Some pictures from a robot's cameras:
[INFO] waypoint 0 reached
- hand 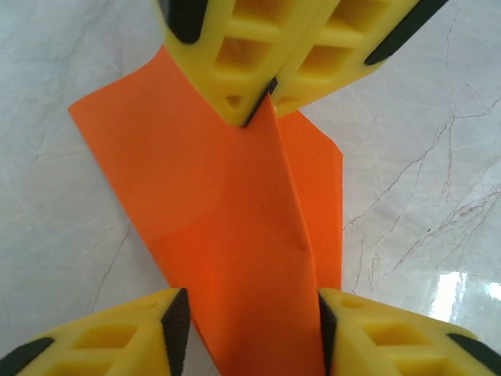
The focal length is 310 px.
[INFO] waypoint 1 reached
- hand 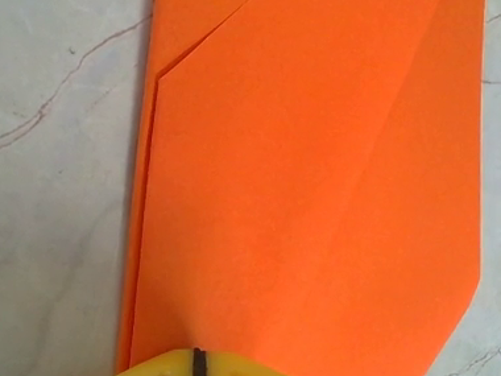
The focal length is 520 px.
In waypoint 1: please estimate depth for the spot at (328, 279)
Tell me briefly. Looks like 0.113 m.
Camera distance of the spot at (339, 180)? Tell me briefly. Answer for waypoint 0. Approximately 0.136 m.
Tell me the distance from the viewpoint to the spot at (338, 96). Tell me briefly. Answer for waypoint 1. Looks like 0.107 m.
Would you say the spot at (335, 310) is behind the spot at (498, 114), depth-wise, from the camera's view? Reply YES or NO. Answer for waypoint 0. NO.
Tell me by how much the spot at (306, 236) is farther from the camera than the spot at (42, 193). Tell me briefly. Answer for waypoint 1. Around 0.032 m, I think.
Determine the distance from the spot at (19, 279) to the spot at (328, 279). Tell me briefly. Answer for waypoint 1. Around 0.065 m.
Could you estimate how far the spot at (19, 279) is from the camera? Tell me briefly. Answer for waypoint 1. 0.073 m.
